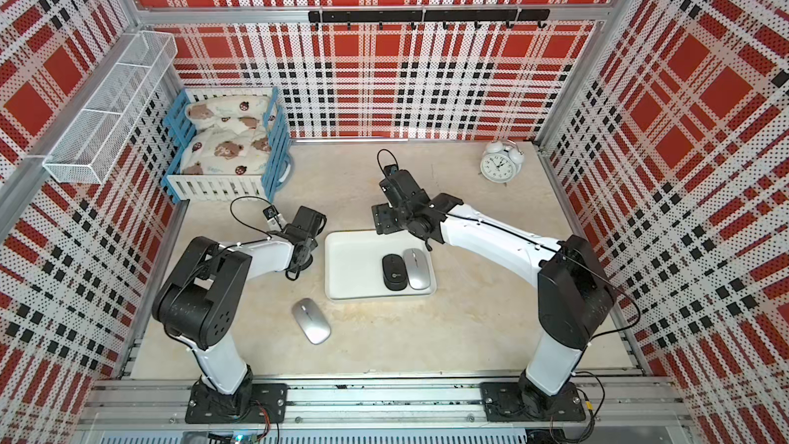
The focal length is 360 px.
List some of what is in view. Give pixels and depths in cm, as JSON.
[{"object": "bear print blanket", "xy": [208, 150], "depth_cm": 108.8}, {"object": "bear print pillow", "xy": [248, 112], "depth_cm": 109.5}, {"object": "white twin-bell alarm clock", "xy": [501, 162], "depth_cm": 106.5}, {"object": "blue white toy crib", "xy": [221, 143], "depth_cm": 109.1}]
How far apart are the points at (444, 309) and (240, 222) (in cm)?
52.9
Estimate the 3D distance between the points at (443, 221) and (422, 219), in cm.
4.3
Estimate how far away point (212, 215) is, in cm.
106.4
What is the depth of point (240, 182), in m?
1.02
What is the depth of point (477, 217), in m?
0.59
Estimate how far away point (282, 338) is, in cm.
84.5
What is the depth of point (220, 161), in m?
1.08
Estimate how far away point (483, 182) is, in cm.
111.8
